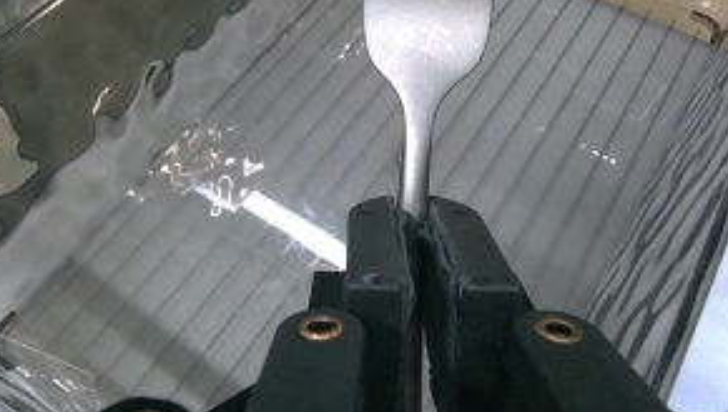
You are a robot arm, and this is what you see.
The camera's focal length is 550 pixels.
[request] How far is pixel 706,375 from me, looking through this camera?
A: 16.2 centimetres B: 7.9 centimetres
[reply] A
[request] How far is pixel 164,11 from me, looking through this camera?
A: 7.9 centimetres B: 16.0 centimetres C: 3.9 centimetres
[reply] B
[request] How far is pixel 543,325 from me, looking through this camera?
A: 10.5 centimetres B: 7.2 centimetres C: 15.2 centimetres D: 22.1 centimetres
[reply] B
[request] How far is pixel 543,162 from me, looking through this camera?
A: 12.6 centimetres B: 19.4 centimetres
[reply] B
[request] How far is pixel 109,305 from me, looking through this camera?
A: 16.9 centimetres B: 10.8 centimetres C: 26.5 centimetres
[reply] A
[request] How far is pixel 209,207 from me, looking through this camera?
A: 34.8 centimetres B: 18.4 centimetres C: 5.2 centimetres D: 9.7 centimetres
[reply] B
